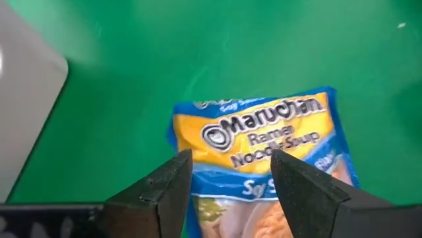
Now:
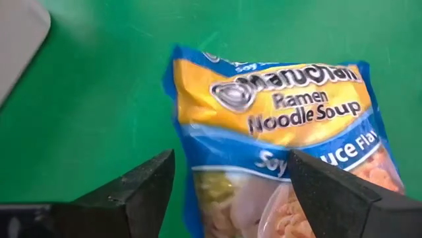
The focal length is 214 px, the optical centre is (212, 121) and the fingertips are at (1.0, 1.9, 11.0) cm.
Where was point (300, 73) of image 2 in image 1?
[271, 112]
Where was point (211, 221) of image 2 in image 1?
[205, 235]
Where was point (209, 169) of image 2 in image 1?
[203, 196]
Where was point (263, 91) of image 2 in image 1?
[240, 133]
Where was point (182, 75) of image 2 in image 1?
[179, 127]
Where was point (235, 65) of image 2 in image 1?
[220, 105]
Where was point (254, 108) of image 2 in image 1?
[234, 147]
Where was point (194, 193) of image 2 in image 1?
[194, 212]
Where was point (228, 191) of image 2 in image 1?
[217, 212]
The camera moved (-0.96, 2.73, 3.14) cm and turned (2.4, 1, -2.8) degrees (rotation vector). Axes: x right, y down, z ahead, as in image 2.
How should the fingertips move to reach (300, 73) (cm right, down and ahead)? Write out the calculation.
In image 1: (271, 112)
Lens distortion: small
With the camera's turn undone = (271, 112) rotated by (-2.4, -1, 2.8) degrees = (267, 124)
Disparity in y = 124 - 73 = 51 px
Pixels from centre = 124 - 121 = 3 px
Depth = (focal length * move down - pixels from centre * move ahead) / disparity = (214 * 2.73 - 3 * 3.14) / 51 = (584.22 - 9.42) / 51 = 574.8 / 51 = 11.3 cm
Right of the camera = (x - centre x) * depth / focal length = (300 - 212) * 11.3 / 214 = 4.6 cm
Down from the camera = (y - centre y) * depth / focal length = (73 - 121) * 11.3 / 214 = -2.5 cm
Offset = (right, down, depth) - fingertips = (4.6, -2.5, 11.3) - (1.0, 1.9, 11.0) = (3.6, -4.4, 0.3) cm
Would closing now pinch that exact spot? no
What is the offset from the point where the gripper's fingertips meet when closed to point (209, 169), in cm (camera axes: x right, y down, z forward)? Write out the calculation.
In image 1: (203, 196)
Lens distortion: small
With the camera's turn undone = (203, 196) rotated by (-2.4, -1, 2.8) degrees = (195, 206)
Disparity in y = 206 - 169 = 37 px
Pixels from centre = 206 - 121 = 85 px
Depth = (focal length * move down - pixels from centre * move ahead) / disparity = (214 * 2.73 - 85 * 3.14) / 37 = (584.22 - 266.9) / 37 = 317.32 / 37 = 8.6 cm
Right of the camera = (x - centre x) * depth / focal length = (209 - 212) * 8.6 / 214 = -0.1 cm
Down from the camera = (y - centre y) * depth / focal length = (169 - 121) * 8.6 / 214 = 1.9 cm
Offset = (right, down, depth) - fingertips = (-0.1, 1.9, 8.6) - (1.0, 1.9, 11.0) = (-1.1, 0.0, -2.4) cm
Would closing now pinch that exact spot? yes
